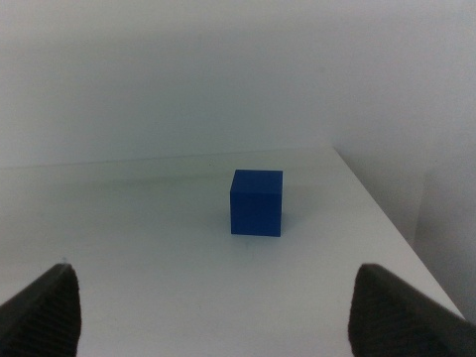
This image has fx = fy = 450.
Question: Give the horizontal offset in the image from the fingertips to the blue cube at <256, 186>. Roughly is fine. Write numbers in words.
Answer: Two inches to the right.

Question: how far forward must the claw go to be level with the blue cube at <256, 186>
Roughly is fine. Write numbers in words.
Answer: Thirteen inches.

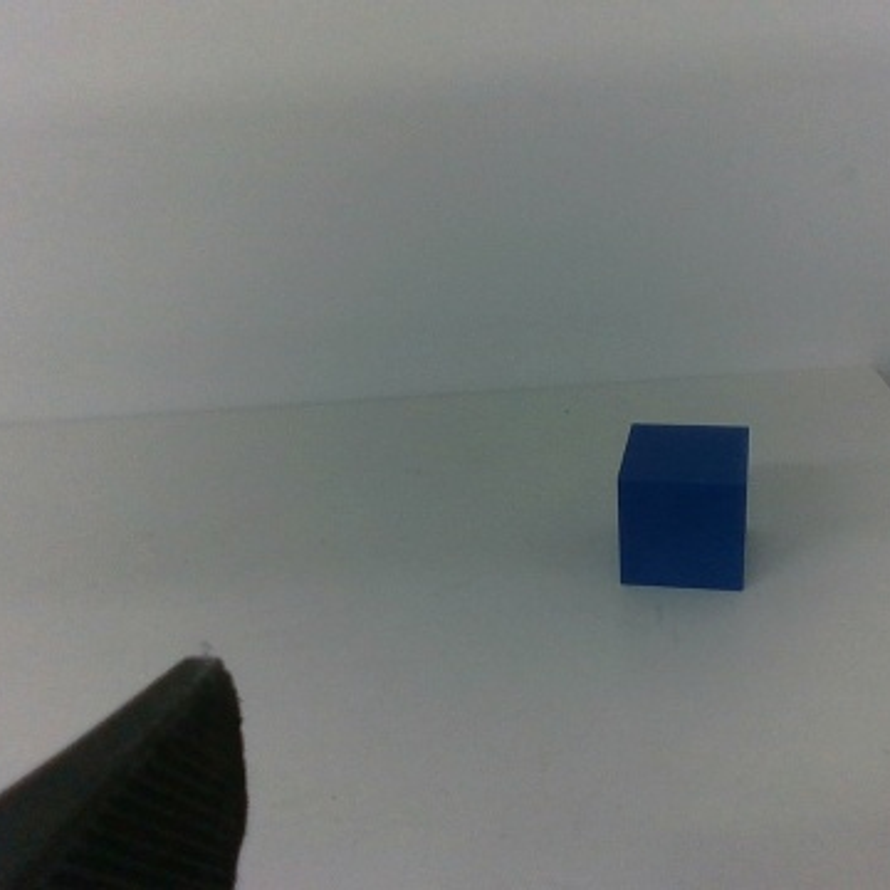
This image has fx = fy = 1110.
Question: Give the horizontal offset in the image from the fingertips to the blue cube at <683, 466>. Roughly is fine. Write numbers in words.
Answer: Two inches to the right.

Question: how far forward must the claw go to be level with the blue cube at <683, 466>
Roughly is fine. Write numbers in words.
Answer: Thirteen inches.

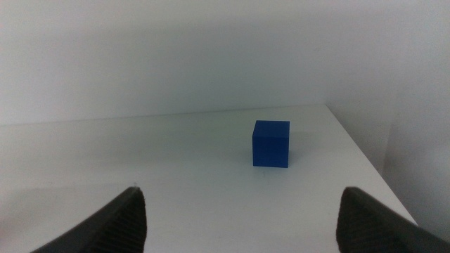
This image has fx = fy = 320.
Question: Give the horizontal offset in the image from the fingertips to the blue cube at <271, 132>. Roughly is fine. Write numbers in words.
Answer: Two inches to the right.

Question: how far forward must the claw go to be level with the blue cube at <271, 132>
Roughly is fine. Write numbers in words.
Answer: Thirteen inches.

